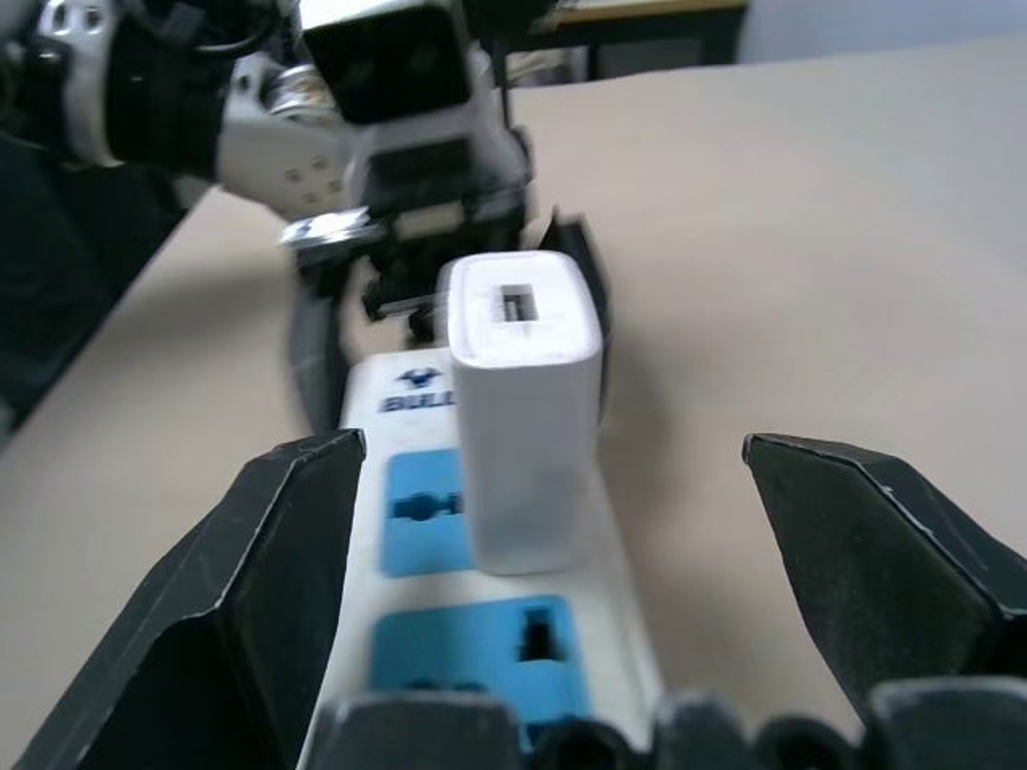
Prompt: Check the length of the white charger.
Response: ~5.9 cm

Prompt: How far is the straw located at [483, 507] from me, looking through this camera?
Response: not in frame

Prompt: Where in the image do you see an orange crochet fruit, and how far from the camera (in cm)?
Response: no orange crochet fruit visible

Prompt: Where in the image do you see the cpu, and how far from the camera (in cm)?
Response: no cpu in view

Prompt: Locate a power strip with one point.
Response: [480, 610]

